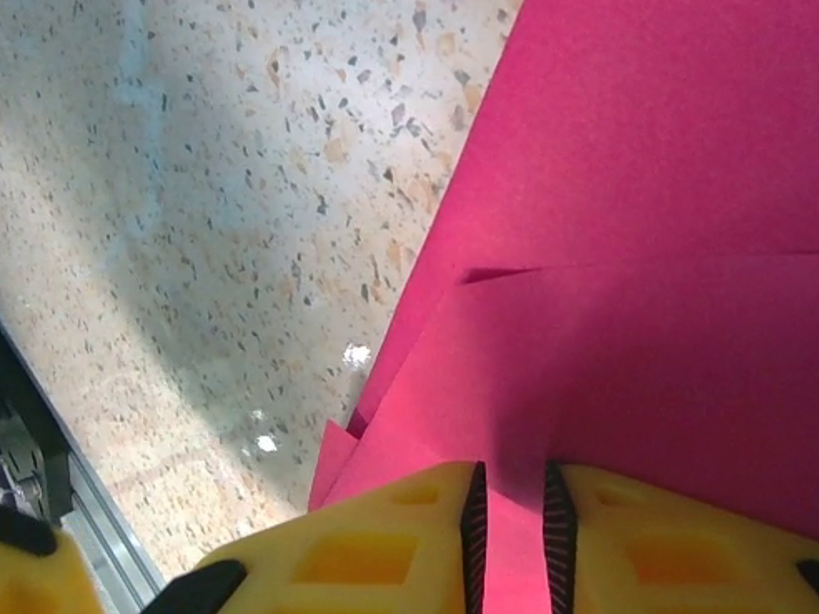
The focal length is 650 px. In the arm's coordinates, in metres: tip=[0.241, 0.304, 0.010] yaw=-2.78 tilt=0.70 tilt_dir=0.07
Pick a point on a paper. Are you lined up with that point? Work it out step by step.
Paper: at (771, 145)
Spot straight below the gripper: (523, 488)
Gap right in the picture ≈ 0.030 m
Gap up in the picture ≈ 0.051 m
Picture right, in the arm's axes = (cos(yaw), sin(yaw)) = (cos(-2.78), sin(-2.78)) = (-0.935, -0.354)
Picture up, in the arm's axes = (-sin(yaw), cos(yaw)) = (0.354, -0.935)
Move = gap right · picture right + gap up · picture up = 0.030 · (-0.935, -0.354) + 0.051 · (0.354, -0.935) = (-0.010, -0.058) m
New position = tip + move = (0.241, 0.304) + (-0.010, -0.058) = (0.231, 0.246) m
Length of the move = √((-0.010)² + (-0.058)²) = 0.059 m
Lined up (within 0.02 m)? 0.059 ≥ 0.02, so no
